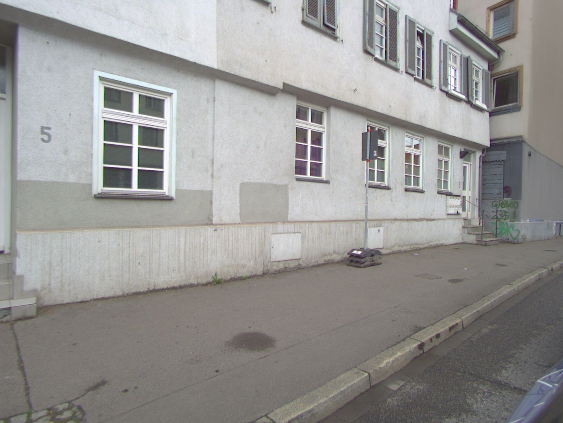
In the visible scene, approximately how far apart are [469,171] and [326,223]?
28.6 ft

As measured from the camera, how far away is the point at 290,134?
7.18 m

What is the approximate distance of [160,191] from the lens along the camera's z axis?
18.0 ft

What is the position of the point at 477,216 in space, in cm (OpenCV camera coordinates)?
(757, 18, 1383)

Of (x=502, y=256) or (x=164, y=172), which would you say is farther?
(x=502, y=256)

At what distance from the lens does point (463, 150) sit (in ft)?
41.8

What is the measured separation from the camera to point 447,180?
12.4 metres

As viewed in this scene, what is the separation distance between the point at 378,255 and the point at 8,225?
6.82 m

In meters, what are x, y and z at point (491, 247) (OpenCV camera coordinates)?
(6.63, 1.10, 11.37)

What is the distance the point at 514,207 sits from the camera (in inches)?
544

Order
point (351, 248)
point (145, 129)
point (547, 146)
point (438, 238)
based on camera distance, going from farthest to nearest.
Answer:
point (547, 146)
point (438, 238)
point (351, 248)
point (145, 129)

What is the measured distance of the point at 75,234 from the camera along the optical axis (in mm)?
4452

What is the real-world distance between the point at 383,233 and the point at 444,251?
2.18 meters

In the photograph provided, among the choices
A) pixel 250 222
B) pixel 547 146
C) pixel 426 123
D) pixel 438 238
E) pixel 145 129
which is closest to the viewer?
pixel 145 129

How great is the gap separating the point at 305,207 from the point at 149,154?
11.3ft

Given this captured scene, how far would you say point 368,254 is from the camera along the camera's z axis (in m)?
7.71

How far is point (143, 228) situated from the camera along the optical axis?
5043mm

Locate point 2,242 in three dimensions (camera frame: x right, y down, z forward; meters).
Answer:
(-3.93, 0.42, 4.77)

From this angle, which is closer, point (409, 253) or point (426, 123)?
point (409, 253)

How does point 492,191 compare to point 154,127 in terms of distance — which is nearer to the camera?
point 154,127

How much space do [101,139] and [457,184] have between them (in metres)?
11.6

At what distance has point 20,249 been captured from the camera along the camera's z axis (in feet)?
13.4

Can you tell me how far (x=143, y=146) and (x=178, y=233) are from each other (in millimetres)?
1391
